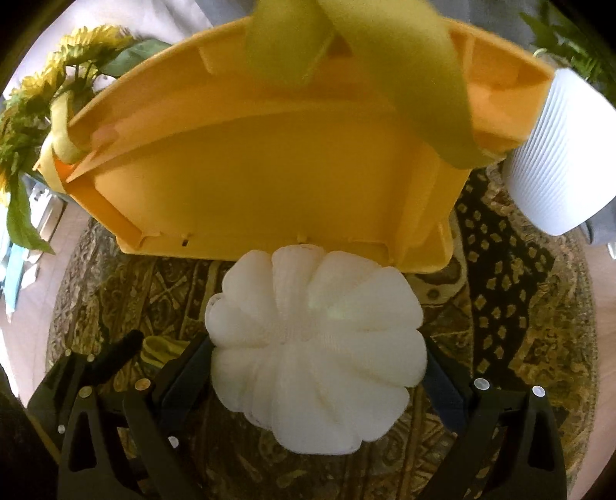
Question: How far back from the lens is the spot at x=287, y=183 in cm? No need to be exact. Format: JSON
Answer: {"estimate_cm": 11}

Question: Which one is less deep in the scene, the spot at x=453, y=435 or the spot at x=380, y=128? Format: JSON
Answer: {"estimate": "spot at x=380, y=128"}

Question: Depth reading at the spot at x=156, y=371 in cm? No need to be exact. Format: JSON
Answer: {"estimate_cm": 14}

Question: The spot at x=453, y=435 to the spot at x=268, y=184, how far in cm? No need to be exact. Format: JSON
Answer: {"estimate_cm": 18}

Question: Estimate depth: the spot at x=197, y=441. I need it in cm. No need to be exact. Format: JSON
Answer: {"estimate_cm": 12}

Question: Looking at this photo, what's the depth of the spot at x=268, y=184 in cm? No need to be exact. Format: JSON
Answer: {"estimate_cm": 11}

